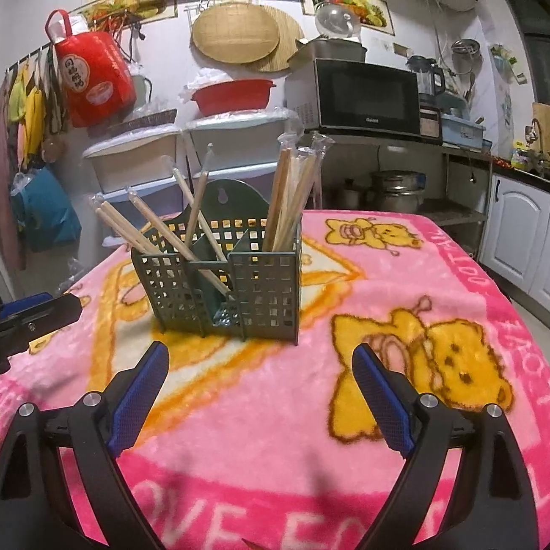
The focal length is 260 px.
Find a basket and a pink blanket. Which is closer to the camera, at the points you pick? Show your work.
Basket: pixel (261, 306), depth ≈ 25.7 cm
Pink blanket: pixel (261, 444), depth ≈ 17.4 cm
Compare the depths: 17.4 < 25.7
Closer to the camera: pink blanket
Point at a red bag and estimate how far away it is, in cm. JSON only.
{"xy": [87, 94], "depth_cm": 59.8}
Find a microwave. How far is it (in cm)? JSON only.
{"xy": [331, 94], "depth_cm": 67.3}
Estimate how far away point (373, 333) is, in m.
0.27
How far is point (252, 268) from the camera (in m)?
0.23
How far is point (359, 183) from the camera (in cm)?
113.4
